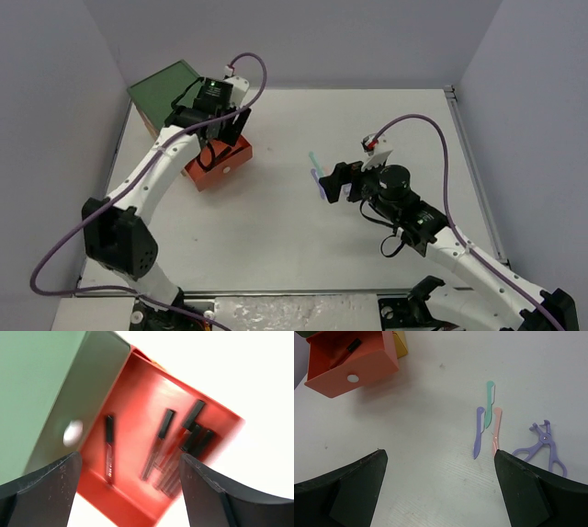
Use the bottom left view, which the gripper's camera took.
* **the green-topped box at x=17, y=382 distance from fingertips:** 0.11 m
